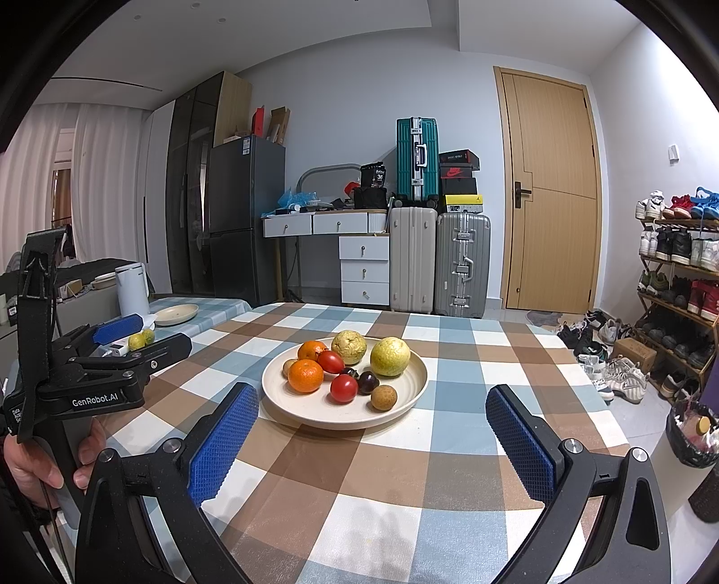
Query: What's the grasp width for the red tomato at pixel (343,388)?
Result: 2.9 cm.
Query: Tell me the distance from the viewpoint to the red tomato at pixel (343,388).
Result: 28.8 cm.
Query: Distance of the red tomato at pixel (343,388) relative to the plate at pixel (315,408)?
Result: 3.9 cm.
